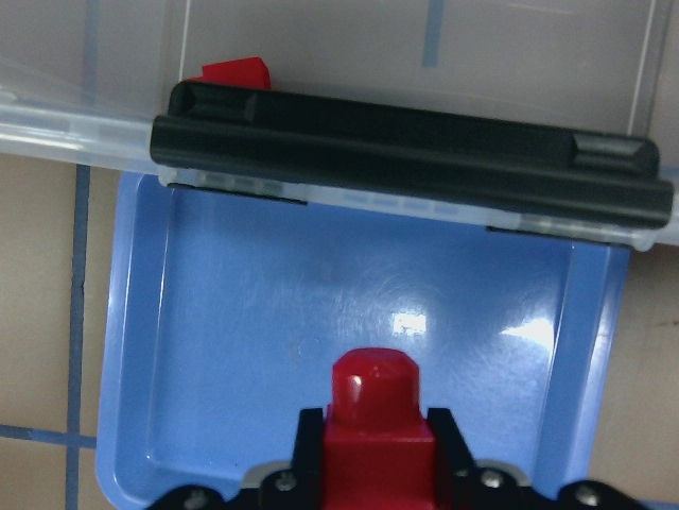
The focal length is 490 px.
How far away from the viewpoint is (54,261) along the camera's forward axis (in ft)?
1.192

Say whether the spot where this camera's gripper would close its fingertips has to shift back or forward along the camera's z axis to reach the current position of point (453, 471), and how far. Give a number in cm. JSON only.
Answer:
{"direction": "back", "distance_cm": 4.1}

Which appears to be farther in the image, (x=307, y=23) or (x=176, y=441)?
(x=176, y=441)

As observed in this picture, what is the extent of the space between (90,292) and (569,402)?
0.351m

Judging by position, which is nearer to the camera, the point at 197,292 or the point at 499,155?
the point at 499,155

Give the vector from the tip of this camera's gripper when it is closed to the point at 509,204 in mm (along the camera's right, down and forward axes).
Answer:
(45, -76, 8)

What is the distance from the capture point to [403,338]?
1.154 feet

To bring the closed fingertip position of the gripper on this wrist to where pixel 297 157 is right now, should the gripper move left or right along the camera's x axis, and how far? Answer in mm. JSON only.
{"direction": "left", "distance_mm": 28}

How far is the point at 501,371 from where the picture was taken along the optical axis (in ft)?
1.150

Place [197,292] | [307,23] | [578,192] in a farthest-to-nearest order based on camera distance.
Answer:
1. [197,292]
2. [307,23]
3. [578,192]

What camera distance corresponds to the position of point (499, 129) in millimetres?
173

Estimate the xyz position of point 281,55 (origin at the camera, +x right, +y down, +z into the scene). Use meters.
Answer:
(-0.043, -0.136, 0.336)

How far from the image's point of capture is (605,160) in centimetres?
17.1

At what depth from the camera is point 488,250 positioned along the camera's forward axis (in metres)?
0.343

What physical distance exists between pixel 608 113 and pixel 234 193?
27.1 cm

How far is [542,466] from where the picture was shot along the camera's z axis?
35.0 cm

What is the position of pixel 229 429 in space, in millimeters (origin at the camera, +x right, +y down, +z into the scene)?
(-85, 130, 366)

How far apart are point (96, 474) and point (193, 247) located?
177 millimetres

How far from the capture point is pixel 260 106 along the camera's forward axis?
6.96 inches

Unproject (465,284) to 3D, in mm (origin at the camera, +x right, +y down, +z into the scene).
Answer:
(86, 21, 346)

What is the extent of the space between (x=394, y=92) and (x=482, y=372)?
8.08 inches

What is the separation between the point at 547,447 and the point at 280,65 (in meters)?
0.326

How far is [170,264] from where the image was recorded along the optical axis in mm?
356

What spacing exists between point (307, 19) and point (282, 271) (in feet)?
0.569

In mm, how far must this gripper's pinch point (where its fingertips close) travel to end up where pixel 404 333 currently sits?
194

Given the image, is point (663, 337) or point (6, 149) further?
point (663, 337)

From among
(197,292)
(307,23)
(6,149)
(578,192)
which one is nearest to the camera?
(578,192)
